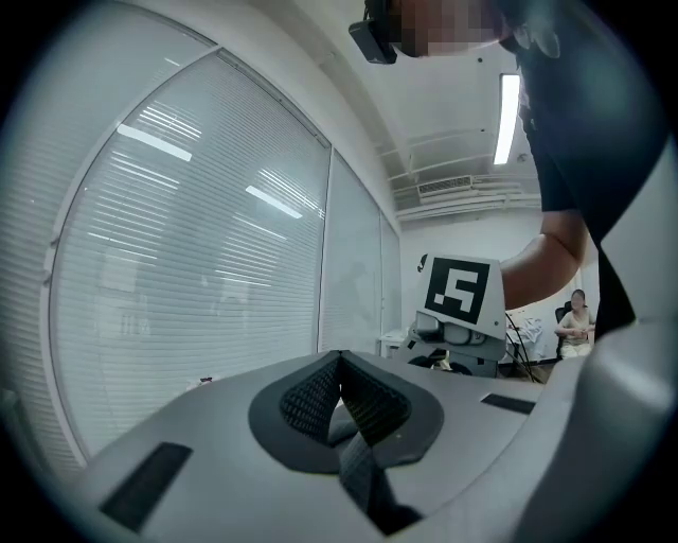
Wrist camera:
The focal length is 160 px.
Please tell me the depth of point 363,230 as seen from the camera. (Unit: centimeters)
Depth: 148.0 centimeters.
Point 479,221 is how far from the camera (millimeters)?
It's 2243 millimeters away.
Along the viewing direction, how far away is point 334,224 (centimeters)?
Depth: 107.1 centimeters.
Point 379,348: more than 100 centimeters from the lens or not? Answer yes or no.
yes
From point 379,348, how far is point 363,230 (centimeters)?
It comes to 125.2 centimeters.
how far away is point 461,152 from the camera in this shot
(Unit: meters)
Estimated at 1.820 meters.
